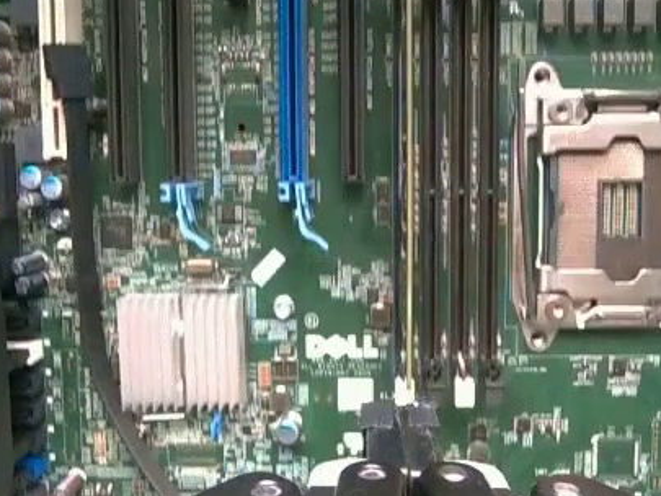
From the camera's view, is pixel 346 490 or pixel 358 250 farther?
pixel 358 250

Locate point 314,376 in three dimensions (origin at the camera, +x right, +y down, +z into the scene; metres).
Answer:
(-0.006, 0.047, 0.242)

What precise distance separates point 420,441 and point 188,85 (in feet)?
0.502

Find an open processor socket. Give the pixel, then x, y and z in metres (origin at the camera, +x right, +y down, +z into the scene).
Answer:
(624, 203), at (0.104, -0.016, 0.223)

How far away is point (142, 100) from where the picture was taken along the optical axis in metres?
0.233

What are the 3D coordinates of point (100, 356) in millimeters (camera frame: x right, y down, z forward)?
(-85, 40, 243)

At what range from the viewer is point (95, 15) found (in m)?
0.230

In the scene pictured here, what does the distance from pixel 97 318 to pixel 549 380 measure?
168mm

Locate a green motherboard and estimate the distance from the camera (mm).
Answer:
[372,284], 236 mm

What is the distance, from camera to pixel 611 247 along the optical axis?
22.5cm

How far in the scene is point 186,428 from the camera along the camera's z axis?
247mm

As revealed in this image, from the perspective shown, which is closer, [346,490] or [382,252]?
[346,490]

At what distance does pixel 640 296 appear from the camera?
0.739 ft

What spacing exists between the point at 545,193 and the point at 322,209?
3.15 inches

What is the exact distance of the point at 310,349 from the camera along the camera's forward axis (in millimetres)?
240

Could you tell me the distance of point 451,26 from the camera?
0.722 feet

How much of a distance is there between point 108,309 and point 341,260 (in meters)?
0.089

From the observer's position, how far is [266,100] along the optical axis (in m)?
0.230

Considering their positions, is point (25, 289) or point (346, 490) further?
point (25, 289)

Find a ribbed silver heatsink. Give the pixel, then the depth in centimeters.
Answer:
(180, 348), 23.5 centimeters
